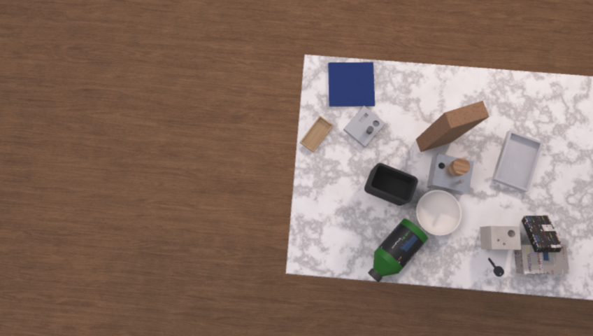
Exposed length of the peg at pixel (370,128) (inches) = 0.8
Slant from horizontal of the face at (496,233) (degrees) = 0
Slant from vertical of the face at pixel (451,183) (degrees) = 90
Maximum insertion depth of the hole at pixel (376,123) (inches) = 0.4
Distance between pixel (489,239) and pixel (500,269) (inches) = 3.4
